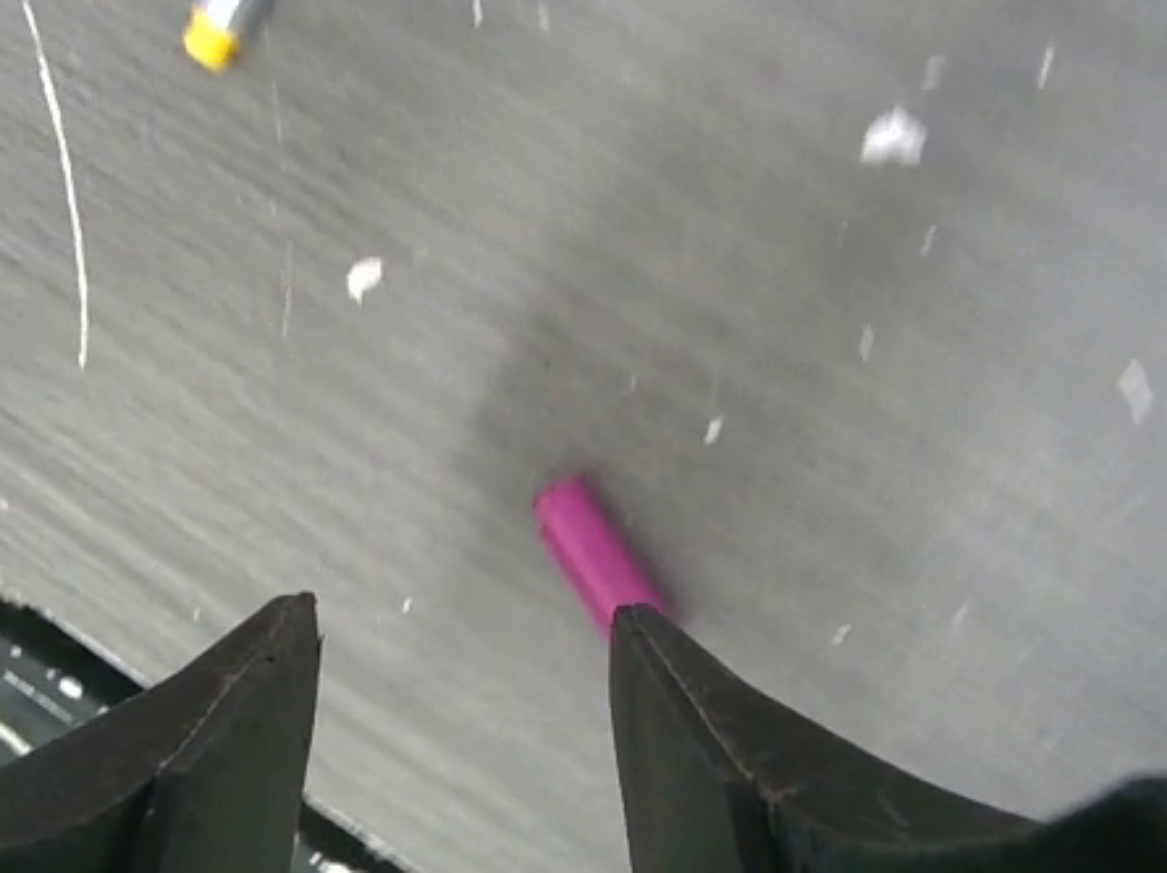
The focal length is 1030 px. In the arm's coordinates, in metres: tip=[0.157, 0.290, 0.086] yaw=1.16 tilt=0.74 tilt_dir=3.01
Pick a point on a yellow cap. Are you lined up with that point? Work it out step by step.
Yellow cap: at (208, 43)
Spot straight below the gripper: (545, 530)
Gap right in the picture ≈ -0.068 m
Gap up in the picture ≈ 0.099 m
Picture right, in the arm's axes = (cos(yaw), sin(yaw)) = (cos(1.16), sin(1.16)) = (0.399, 0.917)
Picture up, in the arm's axes = (-sin(yaw), cos(yaw)) = (-0.917, 0.399)
Move = gap right × picture right + gap up × picture up = -0.068 × (0.399, 0.917) + 0.099 × (-0.917, 0.399) = (-0.118, -0.023) m
New position = tip + move = (0.157, 0.290) + (-0.118, -0.023) = (0.039, 0.267) m
Length of the move = √((-0.118)² + (-0.023)²) = 0.120 m
Lined up (within 0.02 m)? 0.120 ≥ 0.02, so no
